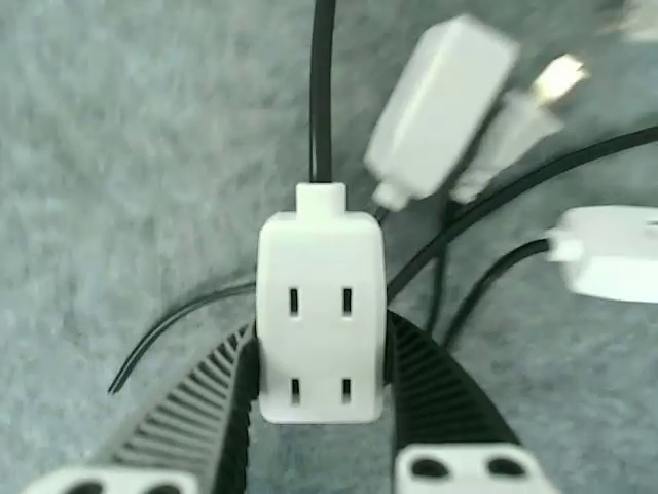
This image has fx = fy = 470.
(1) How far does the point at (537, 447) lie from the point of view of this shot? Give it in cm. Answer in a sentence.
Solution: In camera coordinates, the point at (537, 447) has a depth of 20cm.
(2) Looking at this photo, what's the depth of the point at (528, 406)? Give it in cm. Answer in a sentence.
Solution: Seen from the camera, the point at (528, 406) lies at a depth of 19cm.
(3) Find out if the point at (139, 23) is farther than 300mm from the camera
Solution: No.
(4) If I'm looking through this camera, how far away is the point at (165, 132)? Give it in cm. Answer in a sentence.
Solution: Along the camera's viewing axis, the point at (165, 132) is 14cm out.
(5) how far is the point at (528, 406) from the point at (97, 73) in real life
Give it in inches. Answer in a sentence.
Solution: The distance of the point at (97, 73) from the point at (528, 406) is about 8in.
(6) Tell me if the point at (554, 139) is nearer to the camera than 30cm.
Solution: Yes.
